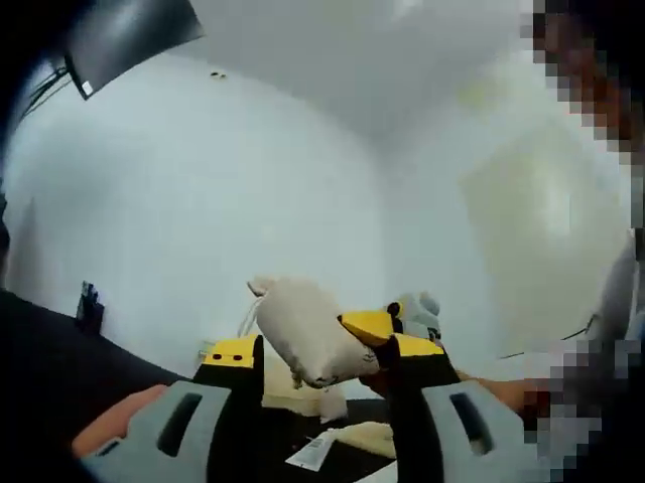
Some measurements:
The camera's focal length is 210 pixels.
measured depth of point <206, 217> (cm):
68.0
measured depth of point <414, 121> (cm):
128.7
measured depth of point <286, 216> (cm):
88.6
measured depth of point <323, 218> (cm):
99.8
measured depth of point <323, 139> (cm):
127.2
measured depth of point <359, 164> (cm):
137.6
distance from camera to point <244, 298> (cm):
65.8
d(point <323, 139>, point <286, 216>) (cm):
69.3
